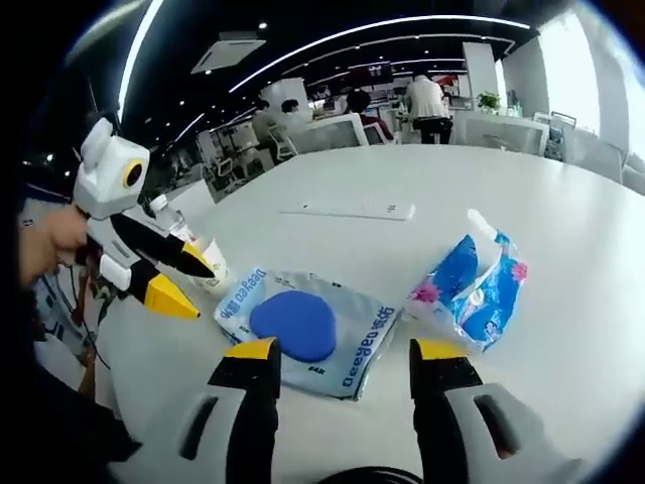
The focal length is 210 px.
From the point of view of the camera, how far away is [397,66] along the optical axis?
2.419m

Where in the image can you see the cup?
[216, 266]

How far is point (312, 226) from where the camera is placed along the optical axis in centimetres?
41.1

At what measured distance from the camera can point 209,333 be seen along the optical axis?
0.246 m

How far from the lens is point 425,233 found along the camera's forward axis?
0.316 m

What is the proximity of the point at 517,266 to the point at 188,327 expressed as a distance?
0.472 m

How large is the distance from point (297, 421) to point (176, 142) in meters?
5.957

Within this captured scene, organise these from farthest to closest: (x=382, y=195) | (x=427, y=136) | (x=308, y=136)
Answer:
1. (x=427, y=136)
2. (x=308, y=136)
3. (x=382, y=195)

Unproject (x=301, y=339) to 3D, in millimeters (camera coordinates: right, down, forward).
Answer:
(-40, 98, 206)

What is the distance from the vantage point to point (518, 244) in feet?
0.787

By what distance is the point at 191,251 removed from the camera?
202mm

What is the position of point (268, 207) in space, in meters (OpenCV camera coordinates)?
(-0.195, -0.105, 0.556)

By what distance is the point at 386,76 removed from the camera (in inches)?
97.77

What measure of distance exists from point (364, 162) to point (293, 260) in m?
0.486

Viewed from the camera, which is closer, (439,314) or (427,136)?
(439,314)

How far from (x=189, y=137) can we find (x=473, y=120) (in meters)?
5.831

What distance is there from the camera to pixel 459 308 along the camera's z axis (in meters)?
0.156

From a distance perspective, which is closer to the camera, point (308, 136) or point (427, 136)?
point (308, 136)

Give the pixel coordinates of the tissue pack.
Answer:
[474,287]
